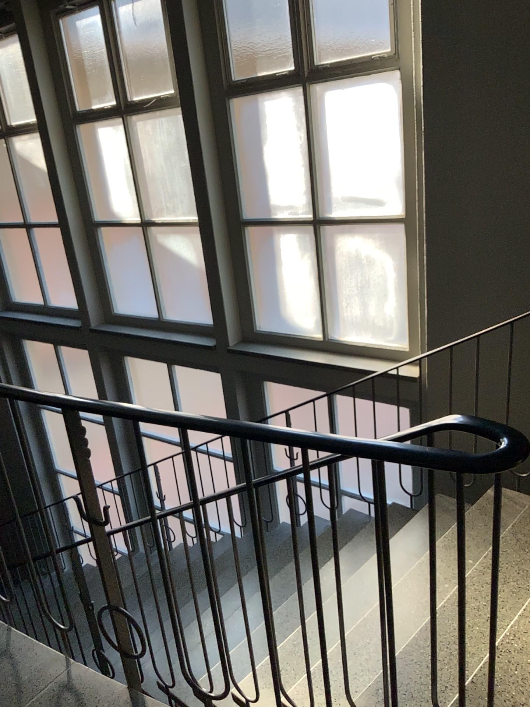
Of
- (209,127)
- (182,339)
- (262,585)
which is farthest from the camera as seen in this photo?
(182,339)

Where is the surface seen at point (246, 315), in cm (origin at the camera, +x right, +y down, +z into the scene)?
(-15, -27, 444)

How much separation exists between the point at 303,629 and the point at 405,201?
255cm

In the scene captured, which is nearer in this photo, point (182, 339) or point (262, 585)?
point (262, 585)

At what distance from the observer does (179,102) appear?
4078 millimetres

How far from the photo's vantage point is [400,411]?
384 centimetres

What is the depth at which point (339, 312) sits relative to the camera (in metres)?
3.99

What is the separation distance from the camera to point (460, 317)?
324 cm

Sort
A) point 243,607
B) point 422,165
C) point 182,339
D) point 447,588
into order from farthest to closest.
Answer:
1. point 182,339
2. point 422,165
3. point 447,588
4. point 243,607

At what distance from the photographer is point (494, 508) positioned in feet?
4.35

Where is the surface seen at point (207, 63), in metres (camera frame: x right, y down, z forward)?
(-0.39, -1.90, 3.92)

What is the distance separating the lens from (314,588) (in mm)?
1848

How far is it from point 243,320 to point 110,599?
116 inches

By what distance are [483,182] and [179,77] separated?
7.26 ft

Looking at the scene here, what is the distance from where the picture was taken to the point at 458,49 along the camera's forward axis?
2.82 metres

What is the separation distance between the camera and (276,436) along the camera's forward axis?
1286mm

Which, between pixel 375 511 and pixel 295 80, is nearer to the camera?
pixel 375 511

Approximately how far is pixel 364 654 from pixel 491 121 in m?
2.40

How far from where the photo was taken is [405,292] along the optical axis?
12.0 feet

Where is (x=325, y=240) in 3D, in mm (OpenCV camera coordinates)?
(392, -730, 3898)

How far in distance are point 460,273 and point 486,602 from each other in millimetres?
1686

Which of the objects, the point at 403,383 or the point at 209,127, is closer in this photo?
the point at 403,383

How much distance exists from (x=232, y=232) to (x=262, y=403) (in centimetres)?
134
